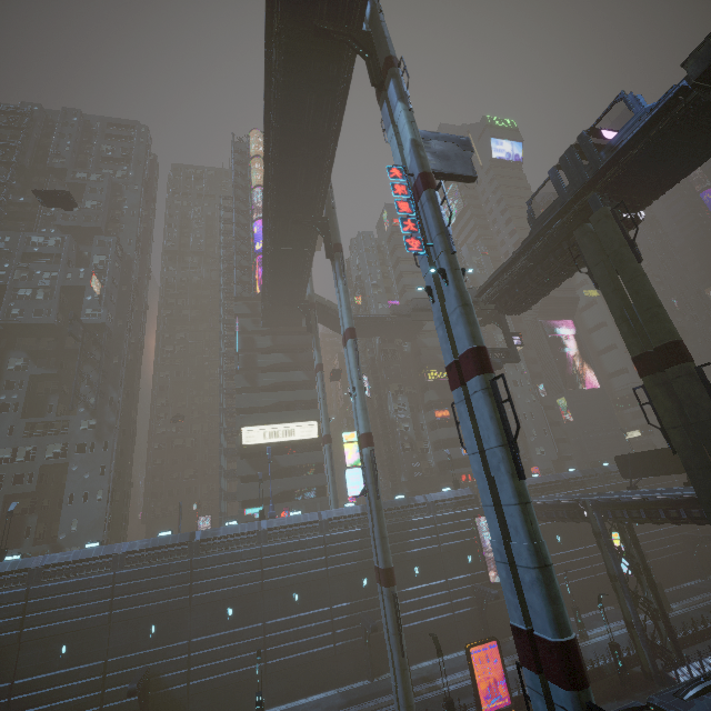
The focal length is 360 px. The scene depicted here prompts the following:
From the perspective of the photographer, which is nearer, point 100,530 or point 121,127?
point 100,530

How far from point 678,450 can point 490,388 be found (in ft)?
35.6

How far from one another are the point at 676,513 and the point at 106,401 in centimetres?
6002

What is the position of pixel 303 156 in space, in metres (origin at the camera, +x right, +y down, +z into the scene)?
(-4.25, -16.42, 29.27)

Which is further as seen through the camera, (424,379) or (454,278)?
(424,379)

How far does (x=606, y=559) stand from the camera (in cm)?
2775

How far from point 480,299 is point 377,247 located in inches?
1588

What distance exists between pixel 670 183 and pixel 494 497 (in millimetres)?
22254

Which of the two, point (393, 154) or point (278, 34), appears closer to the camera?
point (393, 154)

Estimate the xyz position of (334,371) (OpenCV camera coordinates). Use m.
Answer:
(-3.19, 2.50, 55.09)

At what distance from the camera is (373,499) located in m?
25.3

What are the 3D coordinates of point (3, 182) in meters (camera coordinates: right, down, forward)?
(-53.63, -26.35, 54.22)

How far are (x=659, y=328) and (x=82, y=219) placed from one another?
72.5 meters

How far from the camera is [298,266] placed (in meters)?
42.4

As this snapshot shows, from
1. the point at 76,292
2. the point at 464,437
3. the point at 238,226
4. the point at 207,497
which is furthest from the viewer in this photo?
the point at 207,497

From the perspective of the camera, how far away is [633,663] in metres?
27.1

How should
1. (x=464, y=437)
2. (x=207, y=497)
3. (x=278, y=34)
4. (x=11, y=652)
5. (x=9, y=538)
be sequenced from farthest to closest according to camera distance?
(x=207, y=497) > (x=9, y=538) > (x=11, y=652) > (x=278, y=34) > (x=464, y=437)

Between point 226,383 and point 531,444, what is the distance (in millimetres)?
52337

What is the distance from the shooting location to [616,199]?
20.8 meters

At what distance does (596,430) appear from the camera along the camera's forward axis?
61844mm

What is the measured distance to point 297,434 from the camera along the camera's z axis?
49344 millimetres

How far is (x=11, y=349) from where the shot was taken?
157 feet

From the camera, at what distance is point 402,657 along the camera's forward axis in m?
21.7
